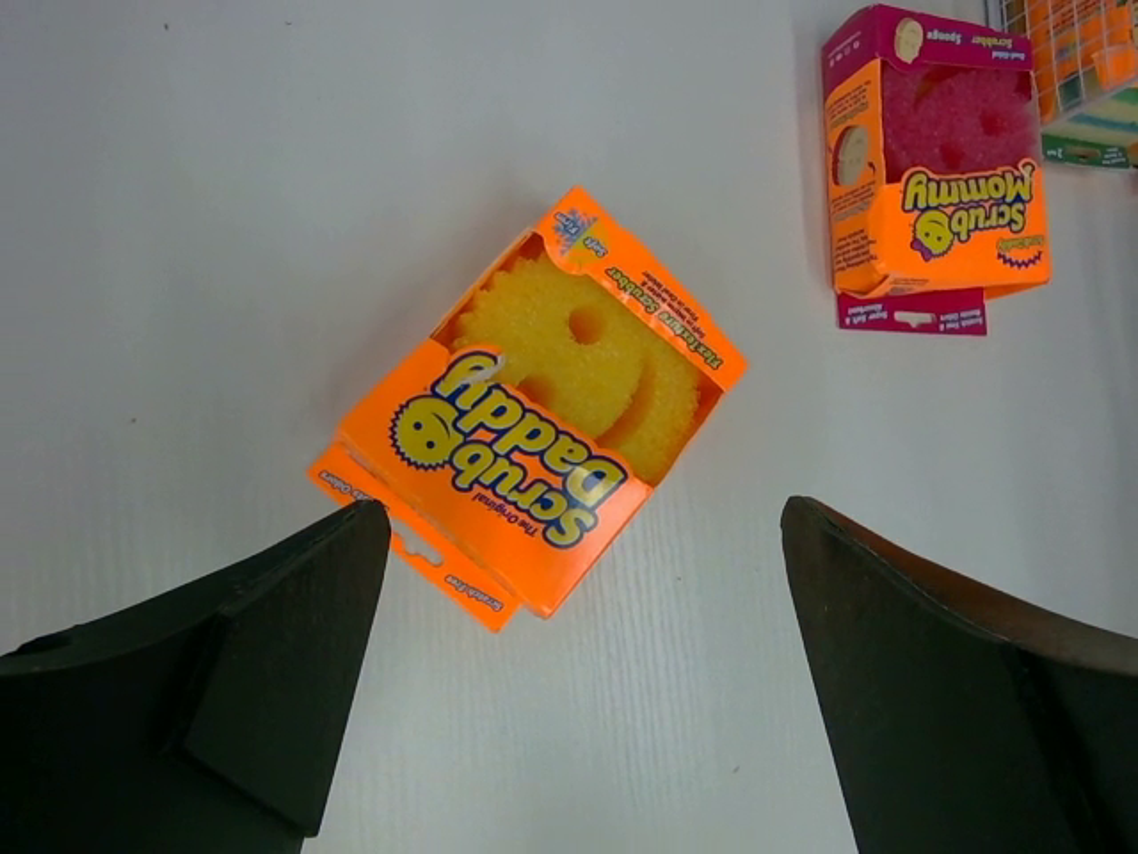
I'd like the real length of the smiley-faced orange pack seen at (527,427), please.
156 mm
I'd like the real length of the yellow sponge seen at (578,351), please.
97 mm
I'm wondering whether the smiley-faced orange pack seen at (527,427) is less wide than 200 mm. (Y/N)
Y
